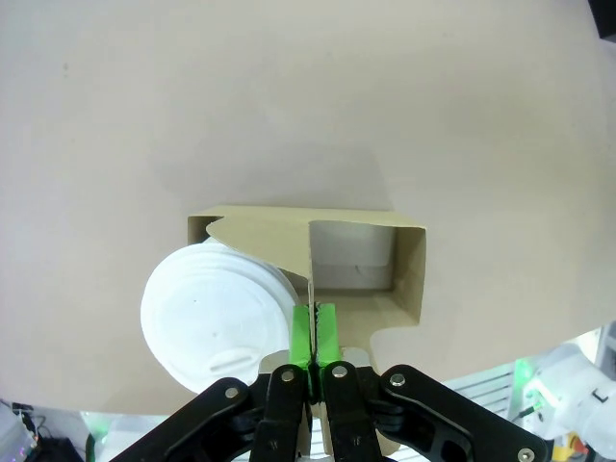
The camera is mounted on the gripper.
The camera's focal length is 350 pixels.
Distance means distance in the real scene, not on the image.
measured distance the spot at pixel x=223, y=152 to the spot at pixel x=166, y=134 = 63 millimeters
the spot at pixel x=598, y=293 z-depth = 379 millimeters
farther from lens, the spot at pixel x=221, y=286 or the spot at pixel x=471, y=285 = The spot at pixel x=471, y=285
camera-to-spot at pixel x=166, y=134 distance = 319 millimeters
